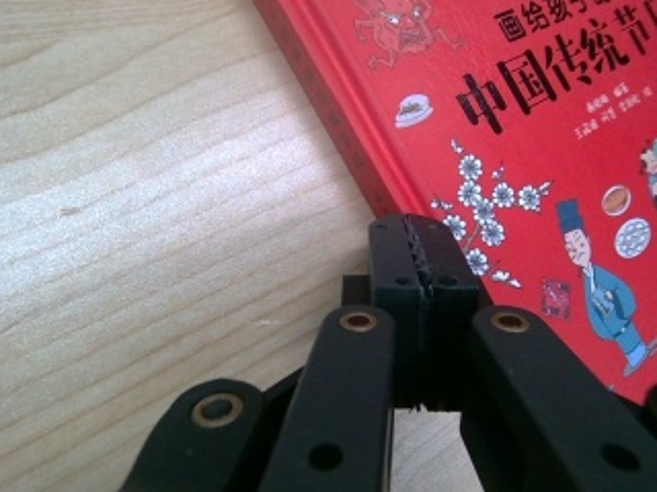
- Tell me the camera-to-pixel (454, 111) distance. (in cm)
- The camera is 10.8 centimeters from pixel (454, 111).
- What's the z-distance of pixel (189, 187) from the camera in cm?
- The depth is 9.9 centimeters.
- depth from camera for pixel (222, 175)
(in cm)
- Looks like 10.2 centimeters.
